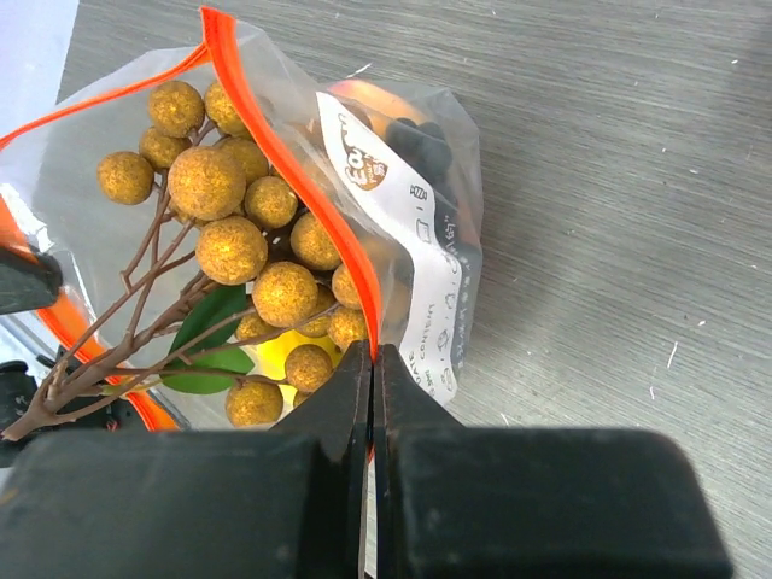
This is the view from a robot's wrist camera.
Would the yellow-orange round fruit at pixel x=232, y=247 make it through a 5 centimeters-wide passage? Reply YES or NO. YES
